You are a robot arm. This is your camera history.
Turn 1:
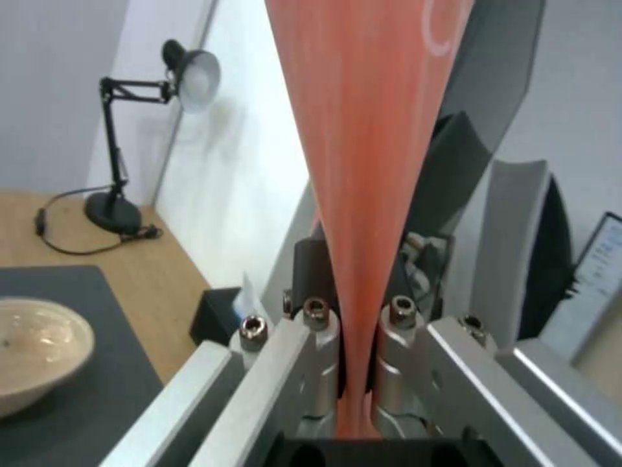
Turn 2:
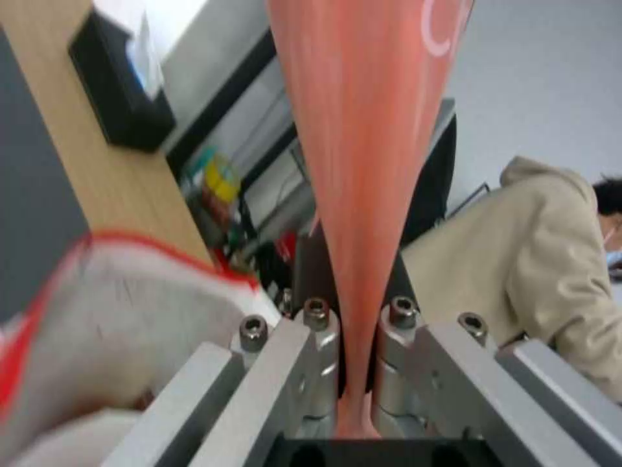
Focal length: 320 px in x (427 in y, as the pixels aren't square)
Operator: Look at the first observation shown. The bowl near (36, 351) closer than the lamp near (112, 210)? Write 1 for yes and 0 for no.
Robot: 1
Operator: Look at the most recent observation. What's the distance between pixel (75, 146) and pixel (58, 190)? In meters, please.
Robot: 0.109 m
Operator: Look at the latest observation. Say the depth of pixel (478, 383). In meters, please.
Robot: 0.067 m
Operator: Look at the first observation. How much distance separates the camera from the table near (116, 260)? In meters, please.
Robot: 0.793 m
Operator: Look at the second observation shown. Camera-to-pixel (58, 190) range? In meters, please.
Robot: 0.498 m
